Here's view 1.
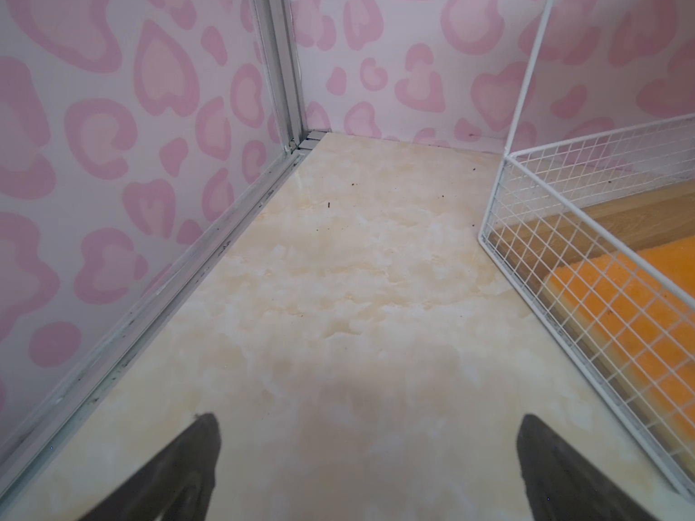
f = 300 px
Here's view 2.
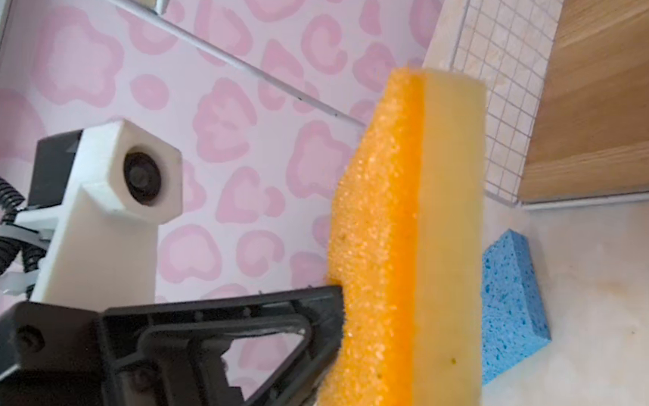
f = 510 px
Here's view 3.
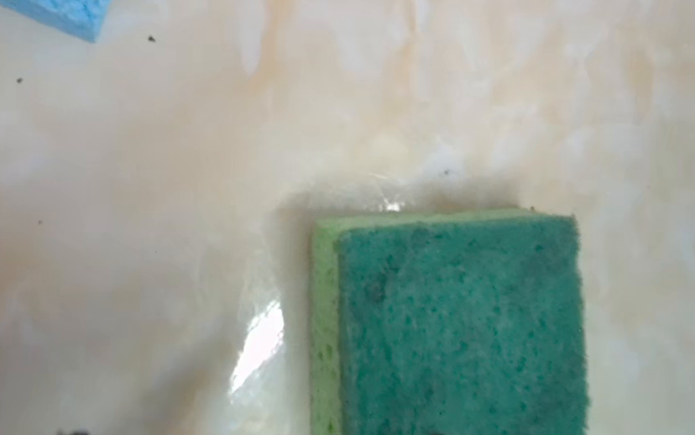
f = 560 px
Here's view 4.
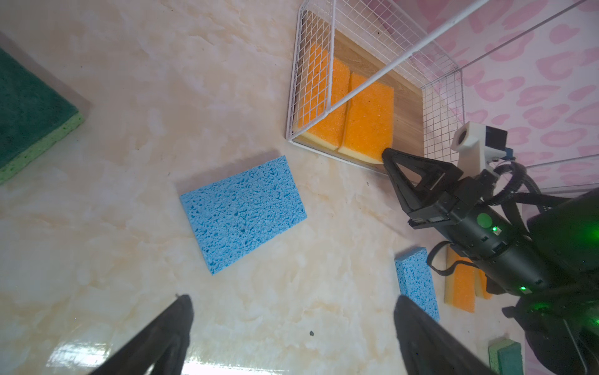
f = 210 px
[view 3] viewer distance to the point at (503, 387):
15 cm.
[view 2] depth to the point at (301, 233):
66 cm.
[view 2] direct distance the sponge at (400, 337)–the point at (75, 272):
14 cm.
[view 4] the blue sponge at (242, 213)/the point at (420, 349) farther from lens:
The blue sponge at (242, 213).
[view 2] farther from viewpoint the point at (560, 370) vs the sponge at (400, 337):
The point at (560, 370).
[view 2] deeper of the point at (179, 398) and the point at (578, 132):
The point at (578, 132).
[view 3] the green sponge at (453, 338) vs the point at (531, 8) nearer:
The green sponge at (453, 338).
